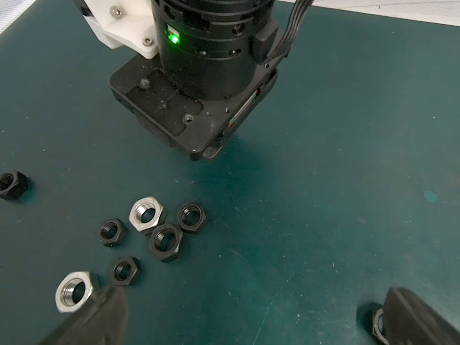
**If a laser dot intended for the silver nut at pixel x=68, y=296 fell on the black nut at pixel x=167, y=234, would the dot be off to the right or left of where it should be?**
Right

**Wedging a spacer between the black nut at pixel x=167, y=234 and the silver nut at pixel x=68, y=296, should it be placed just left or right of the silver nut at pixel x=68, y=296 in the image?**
Right

